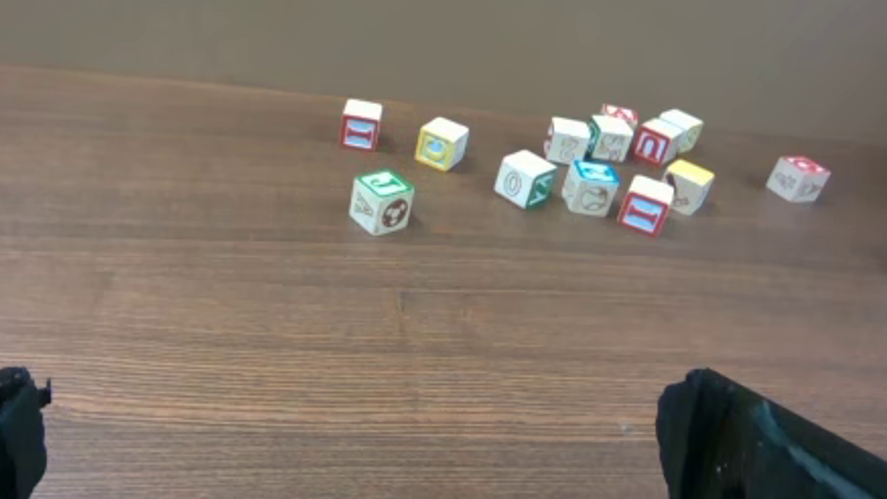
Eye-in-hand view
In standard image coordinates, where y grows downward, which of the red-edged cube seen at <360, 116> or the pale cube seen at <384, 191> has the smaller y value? the red-edged cube
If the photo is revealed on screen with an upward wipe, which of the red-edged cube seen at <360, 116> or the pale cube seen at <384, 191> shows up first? the pale cube
